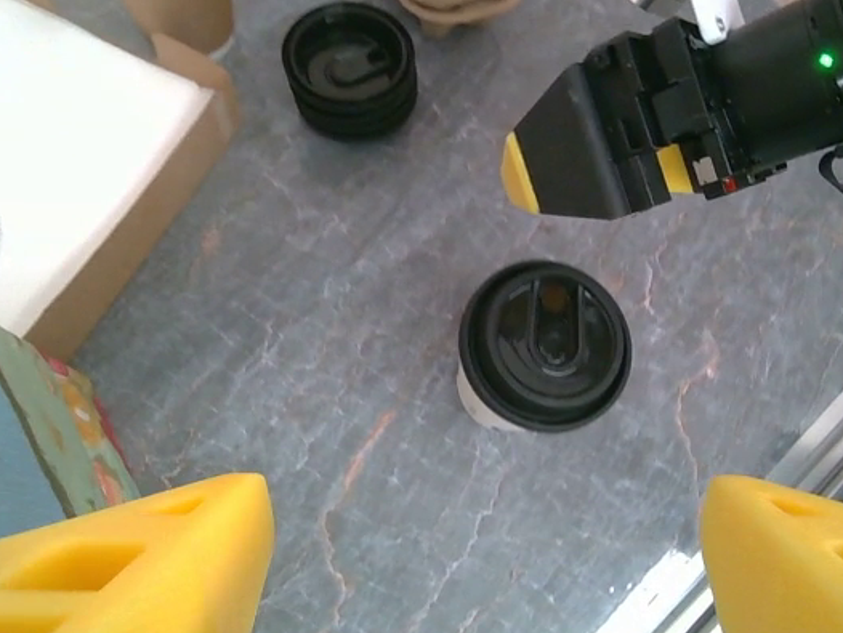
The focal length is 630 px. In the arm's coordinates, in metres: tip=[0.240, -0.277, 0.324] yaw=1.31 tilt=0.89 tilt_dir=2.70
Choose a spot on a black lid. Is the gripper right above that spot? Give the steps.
Black lid: at (348, 53)
Spot straight below the gripper: (377, 536)
Offset right in the image ≈ -0.043 m
Offset up in the image ≈ 0.317 m
Image right, in the arm's axes = (cos(yaw), sin(yaw)) = (cos(1.31), sin(1.31)) = (0.258, 0.966)
Image up, in the arm's axes = (-sin(yaw), cos(yaw)) = (-0.966, 0.258)
Move = offset right · image right + offset up · image up = -0.043 · (0.258, 0.966) + 0.317 · (-0.966, 0.258) = (-0.317, 0.040) m
Target = tip + move = (0.240, -0.277) + (-0.317, 0.040) = (-0.077, -0.237) m
Distance to move = √((-0.317)² + 0.040²) = 0.320 m
Lined up (within 0.02 m)? 0.320 ≥ 0.02, so no
